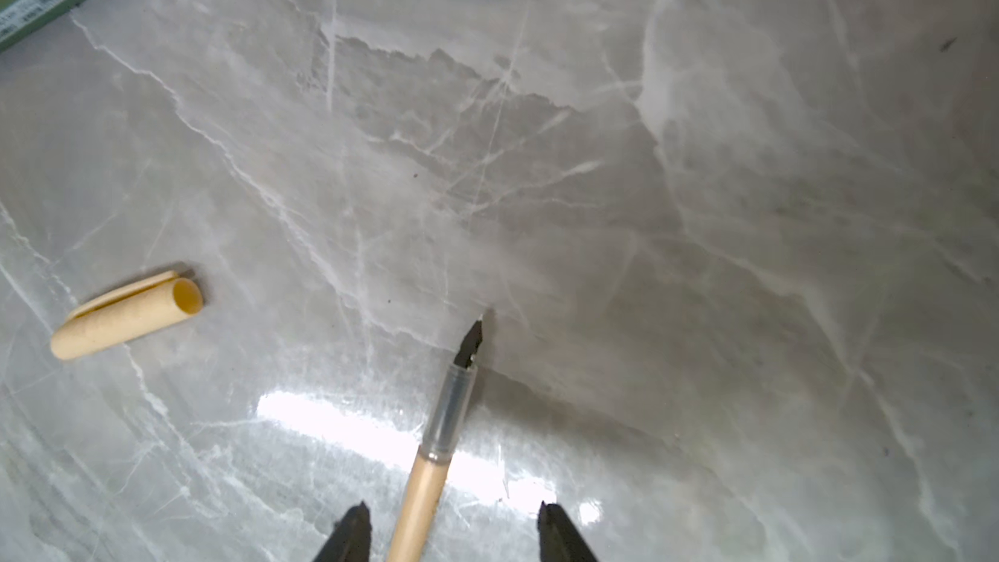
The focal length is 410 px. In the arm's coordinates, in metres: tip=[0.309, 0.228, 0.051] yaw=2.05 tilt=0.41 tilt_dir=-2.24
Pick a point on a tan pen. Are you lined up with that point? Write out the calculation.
Tan pen: at (444, 425)
Where the gripper would land: (471, 447)
Gap right in the image ≈ -0.008 m
Gap up in the image ≈ 0.009 m
Image right, in the arm's axes = (cos(yaw), sin(yaw)) = (cos(2.05), sin(2.05)) = (-0.461, 0.887)
Image up, in the arm's axes = (-sin(yaw), cos(yaw)) = (-0.887, -0.461)
Move = gap right × image right + gap up × image up = -0.008 × (-0.461, 0.887) + 0.009 × (-0.887, -0.461) = (-0.004, -0.011) m
Target = tip + move = (0.309, 0.228) + (-0.004, -0.011) = (0.305, 0.217) m
Distance to move = √((-0.004)² + (-0.011)²) = 0.012 m
Lined up (within 0.02 m)? 0.012 < 0.02, so yes
